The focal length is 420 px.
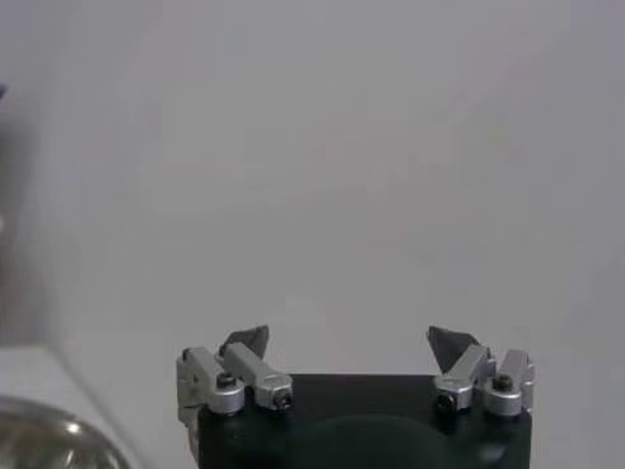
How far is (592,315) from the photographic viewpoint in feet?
1.074

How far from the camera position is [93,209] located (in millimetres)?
840

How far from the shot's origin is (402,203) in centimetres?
43.5

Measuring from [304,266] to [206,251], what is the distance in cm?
18.7

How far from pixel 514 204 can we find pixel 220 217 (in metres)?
0.395

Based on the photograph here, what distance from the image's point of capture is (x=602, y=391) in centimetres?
31.8

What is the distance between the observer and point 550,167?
0.352 meters

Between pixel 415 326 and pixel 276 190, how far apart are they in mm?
245

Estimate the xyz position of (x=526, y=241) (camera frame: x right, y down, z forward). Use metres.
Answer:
(0.188, 0.006, 0.361)

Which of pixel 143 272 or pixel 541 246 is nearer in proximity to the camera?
pixel 541 246

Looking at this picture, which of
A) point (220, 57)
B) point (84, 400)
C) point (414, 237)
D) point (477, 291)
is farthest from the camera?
point (84, 400)

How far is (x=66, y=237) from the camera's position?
0.905 m

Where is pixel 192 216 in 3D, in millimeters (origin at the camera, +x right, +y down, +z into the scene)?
(-182, -28, 652)

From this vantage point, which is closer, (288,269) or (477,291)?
(477,291)

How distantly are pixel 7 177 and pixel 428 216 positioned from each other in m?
1.147

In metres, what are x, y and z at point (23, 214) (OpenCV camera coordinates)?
(-0.699, -0.047, 1.046)

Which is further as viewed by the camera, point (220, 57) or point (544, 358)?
point (220, 57)

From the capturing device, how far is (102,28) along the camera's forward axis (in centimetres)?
82.5

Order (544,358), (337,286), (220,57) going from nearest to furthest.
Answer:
1. (544,358)
2. (337,286)
3. (220,57)

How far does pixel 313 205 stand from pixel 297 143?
8.3 cm

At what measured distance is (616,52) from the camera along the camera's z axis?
326mm

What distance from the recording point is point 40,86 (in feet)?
3.281

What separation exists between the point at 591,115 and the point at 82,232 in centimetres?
87.8
